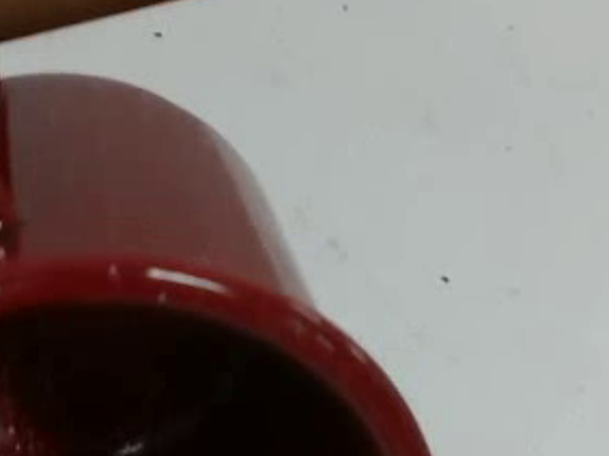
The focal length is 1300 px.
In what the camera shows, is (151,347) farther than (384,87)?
No

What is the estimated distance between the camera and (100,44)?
19.95 inches

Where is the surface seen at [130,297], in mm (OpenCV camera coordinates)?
(-19, 7, 139)

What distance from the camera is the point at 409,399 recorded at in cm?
47.0

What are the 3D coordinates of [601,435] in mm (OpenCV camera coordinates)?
(109, 77, 490)

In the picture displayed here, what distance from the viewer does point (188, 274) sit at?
14.1 cm

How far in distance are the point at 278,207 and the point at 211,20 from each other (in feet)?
0.295

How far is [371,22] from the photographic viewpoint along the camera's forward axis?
1.845 feet

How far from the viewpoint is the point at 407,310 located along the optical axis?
490mm

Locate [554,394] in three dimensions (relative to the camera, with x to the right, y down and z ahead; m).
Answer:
(0.092, 0.062, 0.492)

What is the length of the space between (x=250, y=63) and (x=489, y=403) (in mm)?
165

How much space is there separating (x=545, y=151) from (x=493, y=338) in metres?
0.098

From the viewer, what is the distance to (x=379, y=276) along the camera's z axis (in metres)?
0.495

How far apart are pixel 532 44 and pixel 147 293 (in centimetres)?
46.9

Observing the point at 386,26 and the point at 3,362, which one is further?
the point at 386,26

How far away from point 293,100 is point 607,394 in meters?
0.166

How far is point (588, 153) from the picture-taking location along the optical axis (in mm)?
563

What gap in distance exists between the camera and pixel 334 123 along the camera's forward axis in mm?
526

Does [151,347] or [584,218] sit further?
[584,218]

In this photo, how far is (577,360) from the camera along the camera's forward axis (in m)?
0.504

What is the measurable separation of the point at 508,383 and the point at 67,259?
0.367 metres
